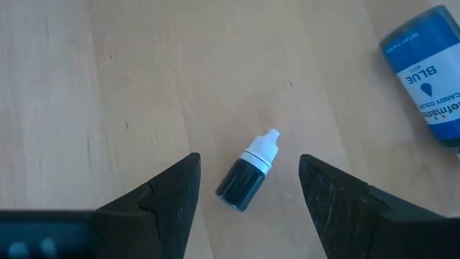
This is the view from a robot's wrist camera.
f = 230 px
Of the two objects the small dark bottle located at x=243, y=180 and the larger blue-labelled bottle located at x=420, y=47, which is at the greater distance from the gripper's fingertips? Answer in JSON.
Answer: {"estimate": "larger blue-labelled bottle"}
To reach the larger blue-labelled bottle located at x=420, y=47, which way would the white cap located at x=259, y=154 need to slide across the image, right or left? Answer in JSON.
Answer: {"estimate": "right"}
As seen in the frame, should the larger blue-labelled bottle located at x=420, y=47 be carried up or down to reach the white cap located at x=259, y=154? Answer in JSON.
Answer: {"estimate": "down"}
